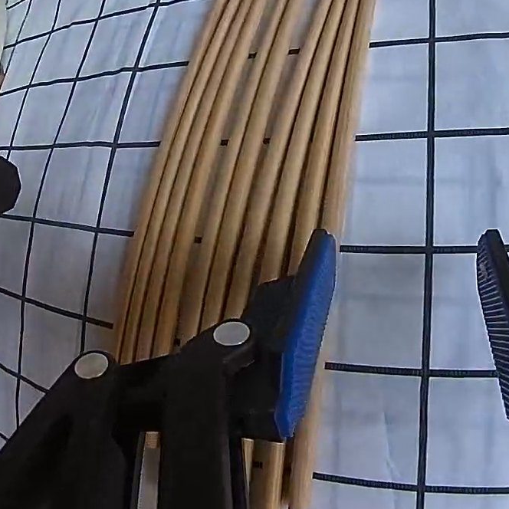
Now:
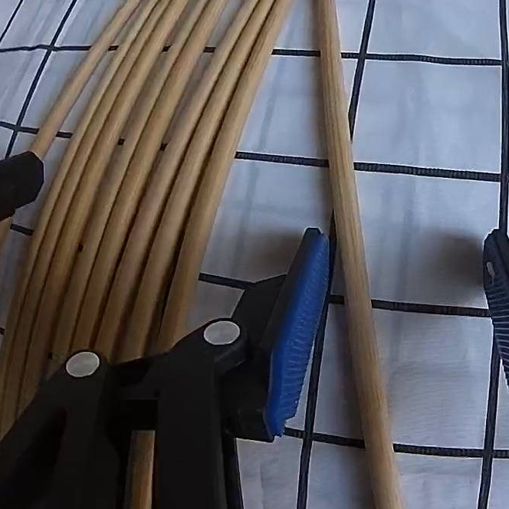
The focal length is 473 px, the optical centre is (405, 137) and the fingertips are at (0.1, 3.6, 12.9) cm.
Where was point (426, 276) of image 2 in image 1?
out of view
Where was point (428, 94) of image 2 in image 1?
[494, 65]
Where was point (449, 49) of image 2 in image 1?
[506, 25]
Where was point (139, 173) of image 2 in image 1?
[247, 166]
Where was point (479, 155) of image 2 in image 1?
out of view
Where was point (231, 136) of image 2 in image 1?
[327, 123]
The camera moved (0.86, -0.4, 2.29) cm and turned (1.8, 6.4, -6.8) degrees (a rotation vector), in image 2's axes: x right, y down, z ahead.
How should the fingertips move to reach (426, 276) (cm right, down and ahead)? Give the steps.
Match in image 1: out of view, so can't triangulate
Depth ≈ 12.3 cm
Right of the camera = (x - centre x) * depth / focal length = (426 - 405) * 12.3 / 473 = 0.5 cm
Down from the camera = (y - centre y) * depth / focal length = (276 - 137) * 12.3 / 473 = 3.6 cm
From the fingertips = (right, down, depth) - fingertips = (0.5, 3.6, 12.3) - (0.1, 3.6, 12.9) = (0.4, 0.0, -0.6) cm
Between the fingers? yes
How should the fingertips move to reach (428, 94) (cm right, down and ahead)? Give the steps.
Match in image 1: (494, 65)
Lens distortion: too large to triangulate
Depth ≈ 14.7 cm
Right of the camera = (x - centre x) * depth / focal length = (428 - 405) * 14.7 / 473 = 0.7 cm
Down from the camera = (y - centre y) * depth / focal length = (94 - 137) * 14.7 / 473 = -1.3 cm
From the fingertips = (right, down, depth) - fingertips = (0.7, -1.3, 14.7) - (0.1, 3.6, 12.9) = (0.6, -4.9, 1.8) cm
Between the fingers? no
